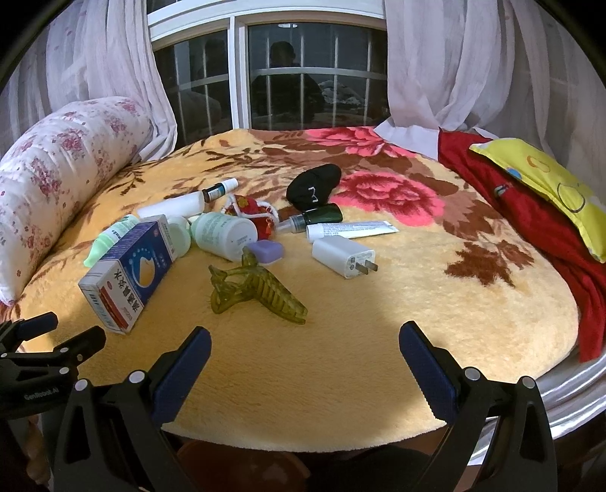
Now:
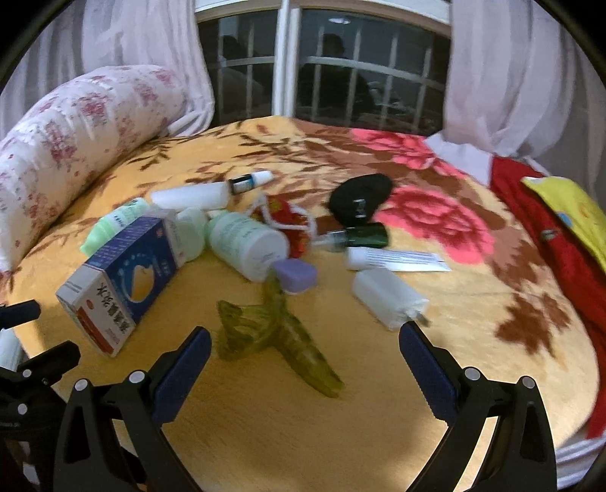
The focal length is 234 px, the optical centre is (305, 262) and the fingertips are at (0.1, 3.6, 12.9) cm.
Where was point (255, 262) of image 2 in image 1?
[233, 245]
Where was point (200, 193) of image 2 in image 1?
[180, 204]
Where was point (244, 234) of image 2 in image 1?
[221, 224]
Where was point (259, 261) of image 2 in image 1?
[236, 244]
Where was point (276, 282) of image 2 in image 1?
[251, 258]
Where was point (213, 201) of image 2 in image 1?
[192, 209]
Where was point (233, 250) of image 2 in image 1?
[214, 239]
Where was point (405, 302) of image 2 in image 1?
[353, 253]
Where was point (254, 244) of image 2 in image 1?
[231, 229]
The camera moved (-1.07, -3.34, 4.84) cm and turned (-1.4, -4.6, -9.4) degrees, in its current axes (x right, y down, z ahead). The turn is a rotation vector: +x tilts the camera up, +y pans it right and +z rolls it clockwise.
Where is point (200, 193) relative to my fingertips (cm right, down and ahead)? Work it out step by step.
In image 1: (180, 204)
Lens distortion: too large to triangulate
Depth by eye: about 24.1 cm
Right of the camera: about -12.1 cm
Down from the camera: about -8.0 cm
Offset = (right, down, depth) - fingertips = (-12.1, -8.0, 24.1) - (0.1, 3.6, 12.9) = (-12.2, -11.6, 11.2) cm
Between the fingers? no
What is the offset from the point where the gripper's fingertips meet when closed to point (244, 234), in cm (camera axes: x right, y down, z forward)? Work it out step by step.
In image 1: (221, 224)
Lens distortion: too large to triangulate
Depth by eye: about 18.0 cm
Right of the camera: about -4.8 cm
Down from the camera: about -2.3 cm
Offset = (right, down, depth) - fingertips = (-4.8, -2.3, 18.0) - (0.1, 3.6, 12.9) = (-4.9, -5.9, 5.1) cm
Between the fingers? no
